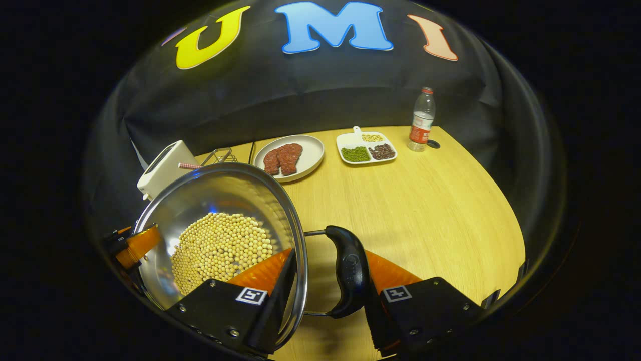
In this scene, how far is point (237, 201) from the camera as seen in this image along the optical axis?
0.19 m

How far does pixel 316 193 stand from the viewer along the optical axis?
362mm

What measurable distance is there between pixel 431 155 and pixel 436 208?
219 mm

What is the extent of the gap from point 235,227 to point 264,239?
0.05m

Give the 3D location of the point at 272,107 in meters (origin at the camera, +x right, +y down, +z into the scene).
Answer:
(-0.163, -0.289, 0.454)

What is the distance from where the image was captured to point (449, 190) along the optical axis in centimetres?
30.1

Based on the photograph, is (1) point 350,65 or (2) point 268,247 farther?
(1) point 350,65

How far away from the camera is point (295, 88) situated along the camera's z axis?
0.41 m

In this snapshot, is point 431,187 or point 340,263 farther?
point 431,187

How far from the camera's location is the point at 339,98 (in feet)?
1.47

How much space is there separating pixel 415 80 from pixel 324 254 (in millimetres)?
642

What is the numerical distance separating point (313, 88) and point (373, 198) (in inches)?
16.00

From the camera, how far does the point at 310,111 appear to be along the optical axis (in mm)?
483

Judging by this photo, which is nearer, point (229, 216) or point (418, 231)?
point (229, 216)

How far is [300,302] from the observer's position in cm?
7.4

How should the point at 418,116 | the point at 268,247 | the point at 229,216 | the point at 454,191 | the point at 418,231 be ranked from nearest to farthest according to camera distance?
1. the point at 268,247
2. the point at 229,216
3. the point at 418,231
4. the point at 454,191
5. the point at 418,116

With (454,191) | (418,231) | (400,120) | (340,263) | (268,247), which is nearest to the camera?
(340,263)

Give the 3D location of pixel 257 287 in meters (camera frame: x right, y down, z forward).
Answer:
(-0.038, 0.067, 0.070)

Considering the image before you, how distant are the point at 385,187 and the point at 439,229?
0.532 ft

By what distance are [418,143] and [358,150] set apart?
7.44 inches

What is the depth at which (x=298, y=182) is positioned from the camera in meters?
0.40

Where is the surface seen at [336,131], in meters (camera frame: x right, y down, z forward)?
(0.050, -0.215, 0.545)

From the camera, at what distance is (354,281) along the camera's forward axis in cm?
8.4
